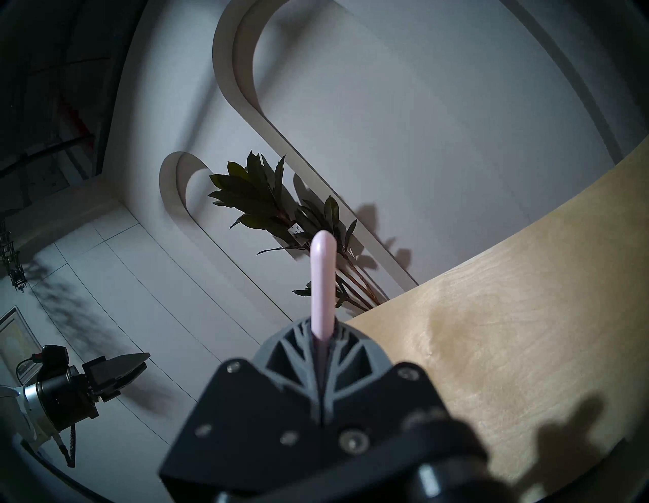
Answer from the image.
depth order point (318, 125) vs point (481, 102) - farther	point (318, 125)
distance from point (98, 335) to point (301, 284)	1.7 m
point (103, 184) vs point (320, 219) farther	point (103, 184)
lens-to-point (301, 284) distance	2.1 m
